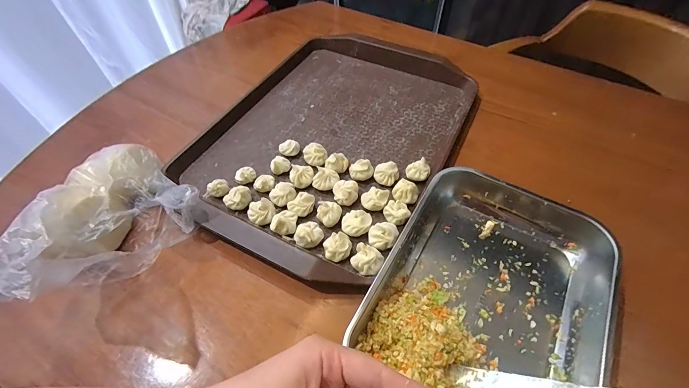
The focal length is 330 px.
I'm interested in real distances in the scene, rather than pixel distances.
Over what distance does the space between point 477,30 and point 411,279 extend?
1.191 meters

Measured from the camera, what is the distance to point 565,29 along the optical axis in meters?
0.898

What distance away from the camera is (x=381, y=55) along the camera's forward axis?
0.565 meters

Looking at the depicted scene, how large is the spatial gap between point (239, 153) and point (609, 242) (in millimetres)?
422

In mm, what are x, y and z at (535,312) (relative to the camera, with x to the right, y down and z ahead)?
(182, 113, 312)

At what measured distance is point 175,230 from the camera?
34.9 centimetres

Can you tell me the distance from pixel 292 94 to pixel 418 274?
0.334m

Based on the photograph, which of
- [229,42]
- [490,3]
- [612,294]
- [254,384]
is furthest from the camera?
[490,3]

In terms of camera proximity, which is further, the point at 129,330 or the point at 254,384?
the point at 129,330

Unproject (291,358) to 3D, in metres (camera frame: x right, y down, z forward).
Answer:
(-0.034, 0.105, 0.210)

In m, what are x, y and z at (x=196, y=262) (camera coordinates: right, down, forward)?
(-0.156, 0.072, 0.346)

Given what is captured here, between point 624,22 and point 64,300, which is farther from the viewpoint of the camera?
point 624,22

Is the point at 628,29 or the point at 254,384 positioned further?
the point at 628,29

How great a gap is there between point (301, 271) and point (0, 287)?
208mm

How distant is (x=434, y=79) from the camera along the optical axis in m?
0.538

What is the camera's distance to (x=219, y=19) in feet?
4.833

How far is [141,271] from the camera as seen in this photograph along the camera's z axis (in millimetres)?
338

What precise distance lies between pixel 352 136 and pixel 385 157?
2.24 inches

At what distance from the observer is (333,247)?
33.4 centimetres

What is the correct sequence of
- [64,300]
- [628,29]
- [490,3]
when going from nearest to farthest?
[64,300], [628,29], [490,3]

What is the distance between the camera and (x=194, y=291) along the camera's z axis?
32.6 centimetres

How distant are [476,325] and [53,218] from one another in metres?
0.391

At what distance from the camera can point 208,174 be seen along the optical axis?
0.412 meters
